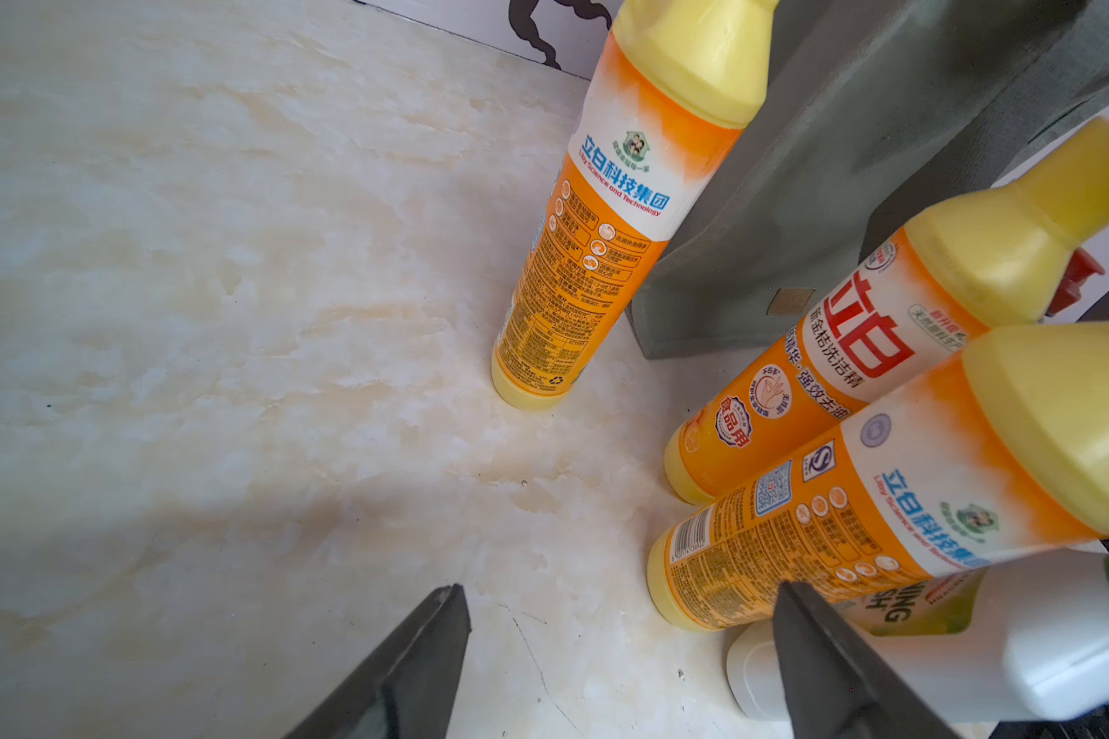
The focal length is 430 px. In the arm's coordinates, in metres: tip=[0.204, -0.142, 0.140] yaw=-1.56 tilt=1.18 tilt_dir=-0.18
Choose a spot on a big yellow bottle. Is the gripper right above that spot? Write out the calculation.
Big yellow bottle: at (1045, 443)
Where the gripper would land: (496, 671)
Offset right in the image ≈ 0.082 m
Offset up in the image ≈ 0.028 m
Image right, in the arm's axes = (cos(yaw), sin(yaw)) = (cos(-1.56), sin(-1.56)) = (0.011, -1.000)
Image up, in the arm's axes = (-sin(yaw), cos(yaw)) = (1.000, 0.011)
Move = offset right × image right + offset up × image up = 0.082 × (0.011, -1.000) + 0.028 × (1.000, 0.011) = (0.029, -0.082) m
Goal = tip + move = (0.204, -0.142) + (0.029, -0.082) = (0.233, -0.224) m
Distance to move = √(0.029² + (-0.082)²) = 0.087 m
Lined up (within 0.02 m)? 0.087 ≥ 0.02, so no
